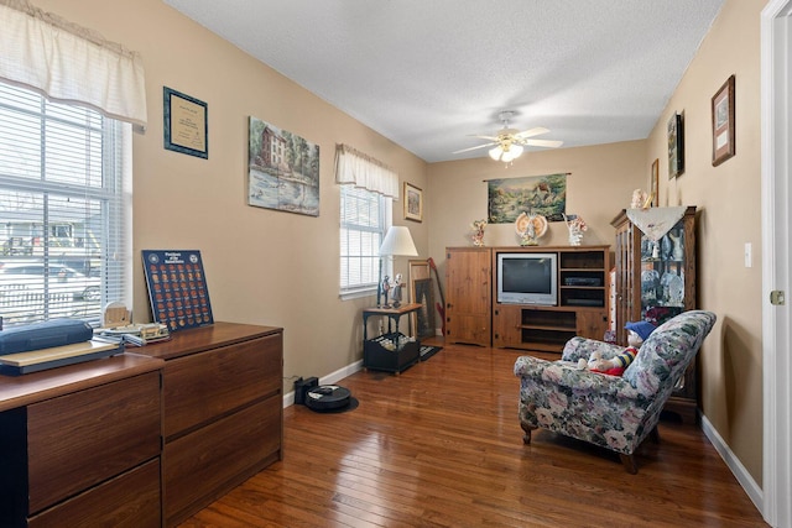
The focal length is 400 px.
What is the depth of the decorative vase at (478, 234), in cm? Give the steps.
Edges: (480, 219), (478, 246)
Real size: about 39.3 cm
Size in the image = sqrt((480 - 478)^2 + (246 - 219)^2) = 27 px
Distance = focal length * real size / size in the image = 400 * 39.3 / 27 = 582.2 cm
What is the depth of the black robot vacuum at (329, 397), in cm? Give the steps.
Edges: (304, 399), (354, 399)
Real size: about 39.8 cm
Size in the image = 354 - 304 = 50 px
Distance = focal length * real size / size in the image = 400 * 39.8 / 50 = 318.4 cm
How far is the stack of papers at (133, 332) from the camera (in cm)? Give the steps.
Edges: (99, 337), (170, 332)
Real size: about 34.2 cm
Size in the image = sqrt((170 - 99)^2 + (337 - 332)^2) = 71 px
Distance = focal length * real size / size in the image = 400 * 34.2 / 71 = 192.7 cm
